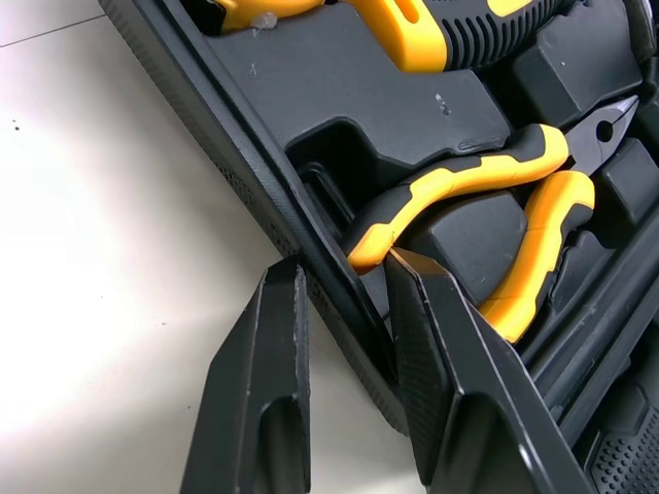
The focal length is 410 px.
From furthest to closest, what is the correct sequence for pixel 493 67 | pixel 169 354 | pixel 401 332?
pixel 493 67 → pixel 169 354 → pixel 401 332

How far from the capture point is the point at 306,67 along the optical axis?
0.100m

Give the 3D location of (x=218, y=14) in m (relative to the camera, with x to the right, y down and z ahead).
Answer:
(-0.027, -0.056, 0.099)

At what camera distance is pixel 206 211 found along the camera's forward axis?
0.118 metres

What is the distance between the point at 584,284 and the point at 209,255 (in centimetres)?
11.7

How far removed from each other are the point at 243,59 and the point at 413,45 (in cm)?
5.0

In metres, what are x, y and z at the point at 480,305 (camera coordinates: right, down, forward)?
(0.042, 0.017, 0.112)

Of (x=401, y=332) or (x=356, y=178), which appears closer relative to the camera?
(x=401, y=332)

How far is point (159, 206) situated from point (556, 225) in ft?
0.384

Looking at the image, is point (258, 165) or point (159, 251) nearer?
point (258, 165)

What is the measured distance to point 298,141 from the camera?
3.87 inches

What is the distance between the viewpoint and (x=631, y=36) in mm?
159

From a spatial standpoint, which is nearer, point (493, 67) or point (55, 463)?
point (55, 463)

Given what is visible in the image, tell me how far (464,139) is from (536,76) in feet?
0.151

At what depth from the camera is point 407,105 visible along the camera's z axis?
11.2 centimetres

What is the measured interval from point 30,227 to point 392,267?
0.308ft

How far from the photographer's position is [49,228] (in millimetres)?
107

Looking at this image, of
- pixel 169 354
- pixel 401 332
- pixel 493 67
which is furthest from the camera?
pixel 493 67

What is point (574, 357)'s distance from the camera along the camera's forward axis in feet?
0.379

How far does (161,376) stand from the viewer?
104 mm

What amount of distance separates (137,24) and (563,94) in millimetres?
134

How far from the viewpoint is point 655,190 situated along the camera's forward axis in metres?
0.150

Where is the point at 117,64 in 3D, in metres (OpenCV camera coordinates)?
(-0.064, -0.055, 0.124)
